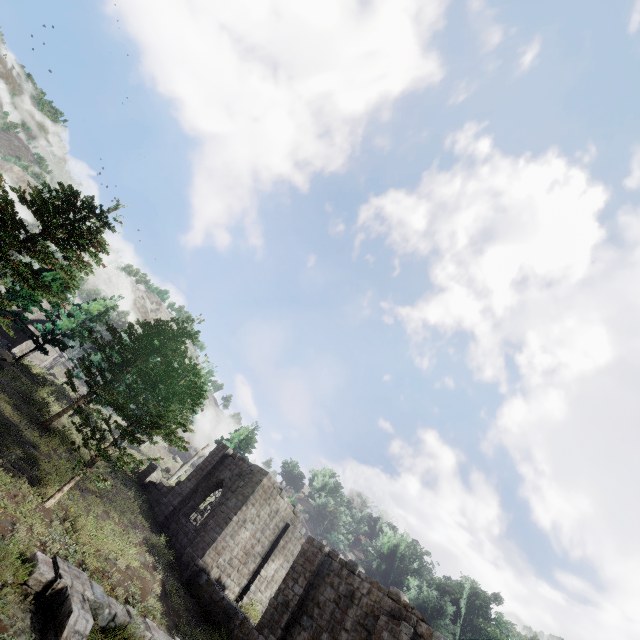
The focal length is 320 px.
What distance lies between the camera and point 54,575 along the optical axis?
873 cm

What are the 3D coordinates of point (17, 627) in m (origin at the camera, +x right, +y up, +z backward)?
(-6.93, -7.05, -7.34)

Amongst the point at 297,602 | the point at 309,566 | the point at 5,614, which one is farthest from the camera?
the point at 309,566

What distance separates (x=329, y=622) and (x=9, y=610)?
38.9 ft

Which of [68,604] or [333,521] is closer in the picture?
[68,604]

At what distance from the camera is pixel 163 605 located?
1349cm

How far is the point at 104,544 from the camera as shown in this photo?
509 inches

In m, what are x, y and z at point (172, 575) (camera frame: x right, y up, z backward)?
(-7.56, -13.10, -16.41)

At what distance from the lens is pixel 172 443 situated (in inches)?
575

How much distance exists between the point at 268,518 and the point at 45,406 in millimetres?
17493

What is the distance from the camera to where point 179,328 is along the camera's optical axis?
2442 cm

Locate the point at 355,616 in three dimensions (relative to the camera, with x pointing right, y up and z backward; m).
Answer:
(1.51, -12.65, -13.66)

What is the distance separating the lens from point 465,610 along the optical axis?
4334 centimetres

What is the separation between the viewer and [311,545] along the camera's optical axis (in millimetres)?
16578

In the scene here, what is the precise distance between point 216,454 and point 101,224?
17.1 metres

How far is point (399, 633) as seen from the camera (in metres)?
12.3

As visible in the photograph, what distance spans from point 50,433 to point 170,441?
409 inches

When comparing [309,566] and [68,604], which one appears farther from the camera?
[309,566]

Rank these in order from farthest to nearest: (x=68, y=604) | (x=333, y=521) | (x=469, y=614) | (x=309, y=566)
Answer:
(x=333, y=521) > (x=469, y=614) > (x=309, y=566) > (x=68, y=604)

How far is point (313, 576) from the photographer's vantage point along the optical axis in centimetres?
1555

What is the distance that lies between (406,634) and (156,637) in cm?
900

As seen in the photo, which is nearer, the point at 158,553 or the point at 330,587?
the point at 330,587

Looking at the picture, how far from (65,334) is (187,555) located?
92.4 ft
